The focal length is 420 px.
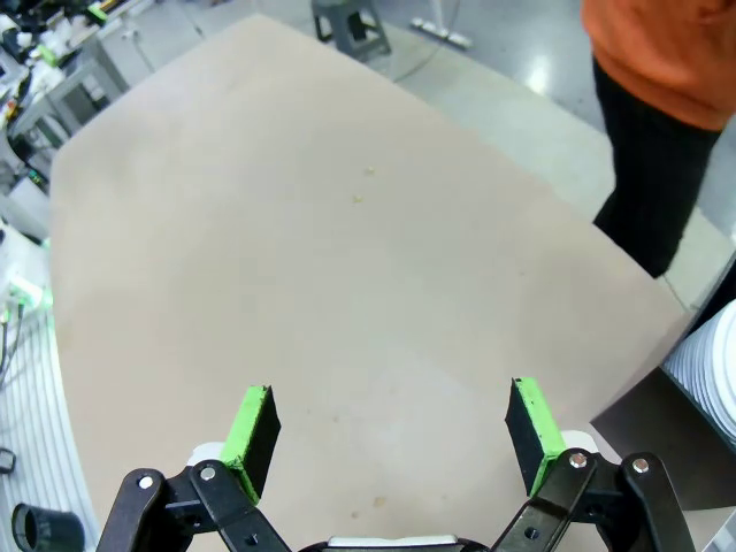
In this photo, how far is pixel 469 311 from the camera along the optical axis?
36.6cm

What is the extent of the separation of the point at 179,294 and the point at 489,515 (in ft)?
1.285

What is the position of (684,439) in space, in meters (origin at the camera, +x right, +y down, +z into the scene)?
(0.183, 0.089, 0.181)

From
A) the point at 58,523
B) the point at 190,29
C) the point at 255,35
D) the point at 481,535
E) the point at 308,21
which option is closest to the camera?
the point at 481,535

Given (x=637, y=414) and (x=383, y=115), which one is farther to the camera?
(x=383, y=115)

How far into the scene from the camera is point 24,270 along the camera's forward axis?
665mm

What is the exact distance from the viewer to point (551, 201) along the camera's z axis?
40.2 centimetres

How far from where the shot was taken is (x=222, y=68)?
2.348 ft

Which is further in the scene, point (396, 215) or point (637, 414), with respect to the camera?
point (396, 215)

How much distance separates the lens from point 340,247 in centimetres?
43.2

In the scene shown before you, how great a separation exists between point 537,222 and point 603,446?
0.223 m

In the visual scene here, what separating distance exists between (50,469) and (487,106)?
2.126 metres

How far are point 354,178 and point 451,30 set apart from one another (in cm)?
241.8

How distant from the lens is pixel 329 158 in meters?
0.505

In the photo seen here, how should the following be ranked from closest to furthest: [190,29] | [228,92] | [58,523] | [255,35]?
[58,523], [228,92], [255,35], [190,29]

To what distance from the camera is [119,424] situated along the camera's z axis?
0.387m

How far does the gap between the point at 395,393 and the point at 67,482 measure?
0.602 meters

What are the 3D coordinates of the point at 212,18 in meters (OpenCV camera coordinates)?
(-1.479, -2.536, 3.220)

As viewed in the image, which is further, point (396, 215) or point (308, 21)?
point (308, 21)

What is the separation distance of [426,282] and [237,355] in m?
0.197

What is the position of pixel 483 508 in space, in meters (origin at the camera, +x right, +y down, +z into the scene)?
(0.089, 0.171, 0.283)

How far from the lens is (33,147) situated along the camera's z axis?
1.625 metres

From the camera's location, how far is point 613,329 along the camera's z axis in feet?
1.065
